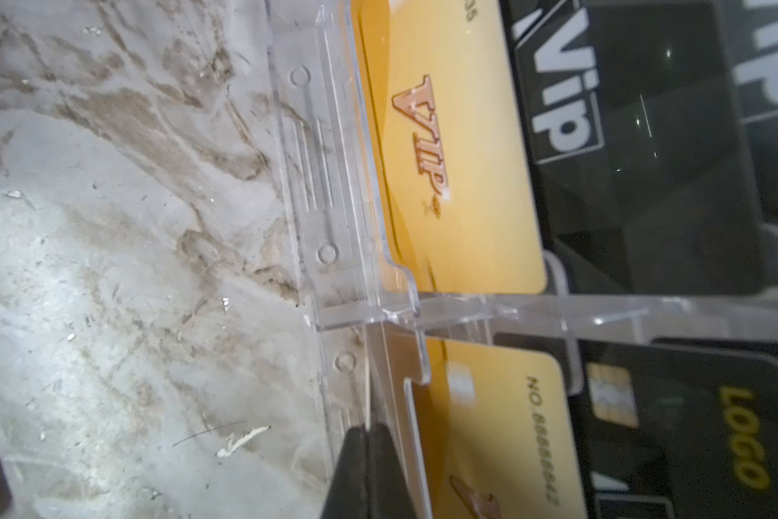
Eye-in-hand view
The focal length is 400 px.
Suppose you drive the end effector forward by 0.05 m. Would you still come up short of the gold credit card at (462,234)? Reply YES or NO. NO
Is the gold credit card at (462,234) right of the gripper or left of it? right
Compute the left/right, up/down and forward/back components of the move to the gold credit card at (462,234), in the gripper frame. right by 0.022 m / up by 0.041 m / forward by 0.023 m
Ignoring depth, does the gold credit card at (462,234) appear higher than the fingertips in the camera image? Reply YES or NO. YES
